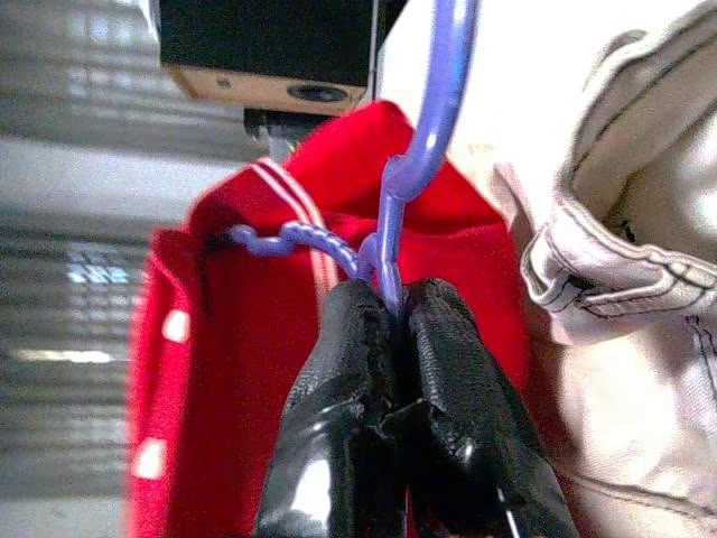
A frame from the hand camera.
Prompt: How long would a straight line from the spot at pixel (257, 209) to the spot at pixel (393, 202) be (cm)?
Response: I get 11.0 centimetres.

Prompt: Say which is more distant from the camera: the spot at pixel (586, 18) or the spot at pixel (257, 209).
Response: That would be the spot at pixel (586, 18).

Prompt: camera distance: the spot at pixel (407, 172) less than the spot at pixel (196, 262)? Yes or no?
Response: yes

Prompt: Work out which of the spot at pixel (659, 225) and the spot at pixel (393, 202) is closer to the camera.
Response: It's the spot at pixel (393, 202).

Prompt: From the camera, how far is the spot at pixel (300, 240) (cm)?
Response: The depth is 16.7 centimetres.

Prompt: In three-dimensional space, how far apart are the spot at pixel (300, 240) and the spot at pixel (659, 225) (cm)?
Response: Estimated: 11.7 centimetres.

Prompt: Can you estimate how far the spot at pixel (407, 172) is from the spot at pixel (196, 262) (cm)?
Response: Roughly 11.0 centimetres.

